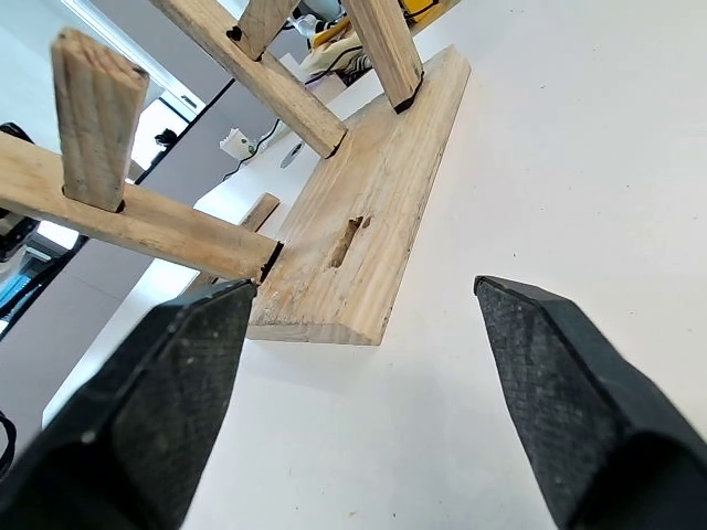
Prompt: is the spot at pixel 559,322 closer than 5 centimetres to the camera
A. No
B. Yes
Response: A

Prompt: Is the spot at pixel 288,107 less than 50 centimetres away from where the picture was taken?
A. No
B. Yes
Response: B

Prompt: What's the z-distance of the spot at pixel 625,242 from the camera?
A. 45.0 centimetres
B. 28.6 centimetres
C. 18.2 centimetres
D. 11.5 centimetres
Response: D

Prompt: Roughly how far is the spot at pixel 559,322 from the spot at pixel 288,107 in the actual scene?
A. 28.1 centimetres
B. 46.9 centimetres
Response: A

Prompt: So how far away from us is the spot at pixel 367,261 in this picture?
A. 17.1 centimetres
B. 51.2 centimetres
C. 29.6 centimetres
Response: A

